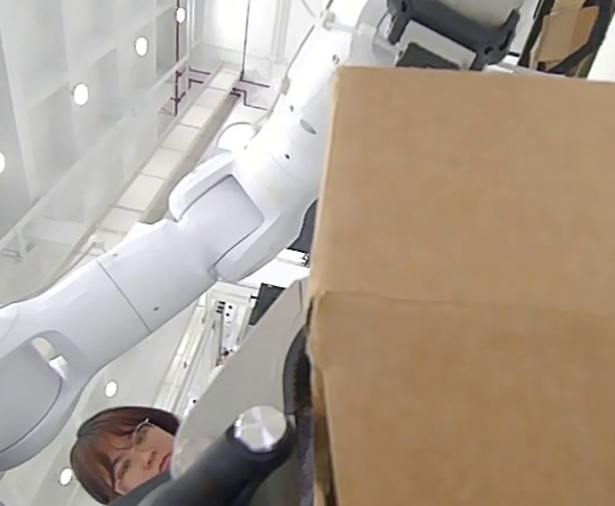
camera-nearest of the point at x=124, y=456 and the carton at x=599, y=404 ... the carton at x=599, y=404
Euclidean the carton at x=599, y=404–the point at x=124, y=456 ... 111.1 cm
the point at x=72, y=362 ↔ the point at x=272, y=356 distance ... 45.4 cm
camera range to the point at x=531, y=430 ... 6.0 cm
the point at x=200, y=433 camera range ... 8.9 cm
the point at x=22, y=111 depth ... 517.6 cm
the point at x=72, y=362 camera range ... 49.6 cm
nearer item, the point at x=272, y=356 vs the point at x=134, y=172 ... the point at x=272, y=356
